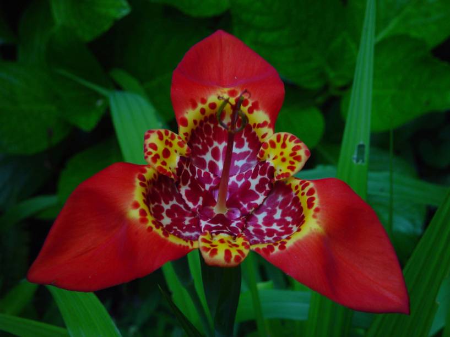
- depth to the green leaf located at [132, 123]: 33 cm
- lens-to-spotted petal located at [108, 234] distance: 22 cm
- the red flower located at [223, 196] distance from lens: 25 cm
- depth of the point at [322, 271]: 22 cm
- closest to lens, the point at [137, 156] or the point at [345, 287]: the point at [345, 287]
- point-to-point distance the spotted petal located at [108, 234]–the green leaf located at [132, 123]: 12 cm
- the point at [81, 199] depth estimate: 22 cm
